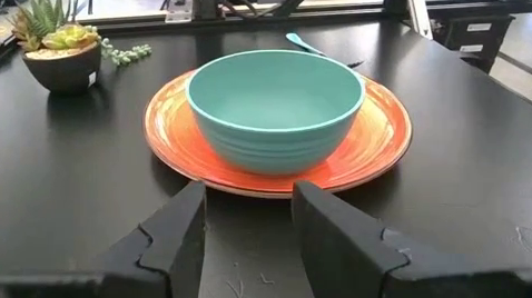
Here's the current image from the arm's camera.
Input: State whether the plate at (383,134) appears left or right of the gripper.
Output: Right.
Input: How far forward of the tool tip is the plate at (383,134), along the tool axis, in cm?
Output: ~22.3 centimeters.
